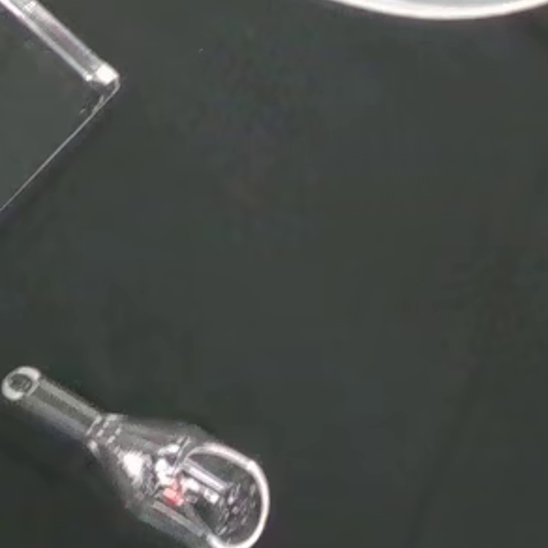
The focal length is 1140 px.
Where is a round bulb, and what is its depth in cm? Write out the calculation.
Location: (164, 471)
Endpoints: (5, 376), (263, 530)
Apparent size = √((263 − 5)² + (530 − 376)²) = 300 px
True size ≈ 11.2 cm
Depth = focal length × true size ÷ apparent size = 1140 × 11.2 ÷ 300 = 42.6 cm
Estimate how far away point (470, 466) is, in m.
0.495
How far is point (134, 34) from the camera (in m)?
0.482
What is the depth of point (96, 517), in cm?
40.7
